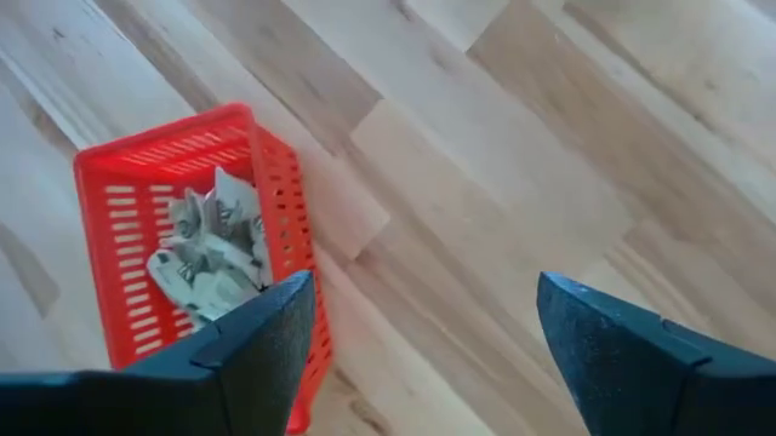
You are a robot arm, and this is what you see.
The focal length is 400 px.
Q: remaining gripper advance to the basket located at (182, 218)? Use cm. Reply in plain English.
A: In the gripper's forward direction, the gap from the tips to the basket located at (182, 218) measures 12.7cm.
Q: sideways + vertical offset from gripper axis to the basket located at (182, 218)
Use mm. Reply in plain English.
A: The in-plane displacement from the gripper axis to the basket located at (182, 218) amounts to 139mm left and 27mm down.
